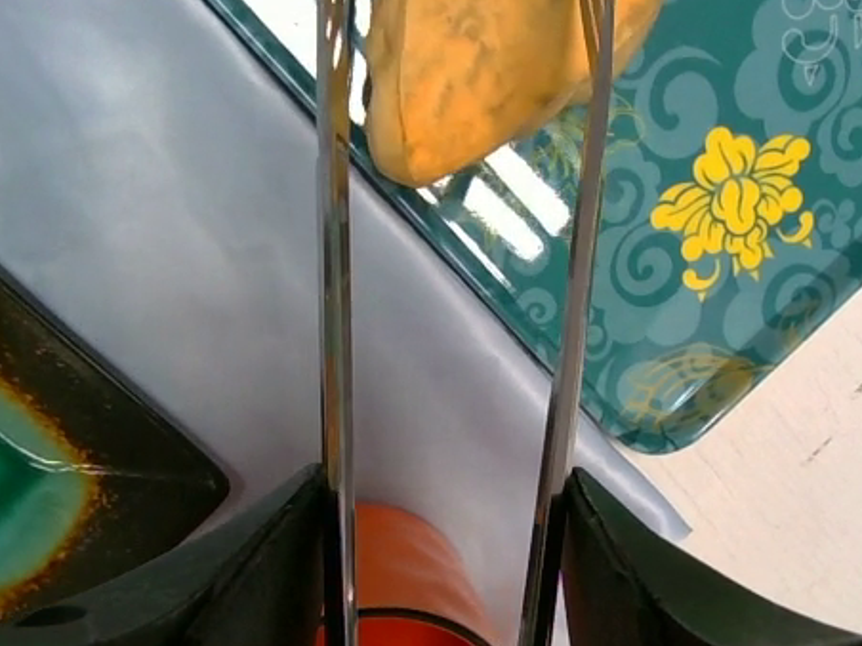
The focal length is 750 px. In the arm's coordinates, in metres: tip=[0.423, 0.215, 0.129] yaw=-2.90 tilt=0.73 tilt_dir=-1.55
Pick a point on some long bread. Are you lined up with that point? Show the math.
Long bread: at (477, 25)
Spot straight below the gripper: (399, 391)
Offset right in the picture ≈ 0.015 m
Offset up in the picture ≈ 0.099 m
Picture right, in the arm's axes = (cos(yaw), sin(yaw)) = (cos(-2.90), sin(-2.90)) = (-0.971, -0.239)
Picture up, in the arm's axes = (-sin(yaw), cos(yaw)) = (0.239, -0.971)
Move = offset right × picture right + offset up × picture up = 0.015 × (-0.971, -0.239) + 0.099 × (0.239, -0.971) = (0.009, -0.100) m
Target = tip + move = (0.423, 0.215) + (0.009, -0.100) = (0.432, 0.115) m
Length of the move = √(0.009² + (-0.100)²) = 0.100 m
Lined up (within 0.02 m)? 0.100 ≥ 0.02, so no
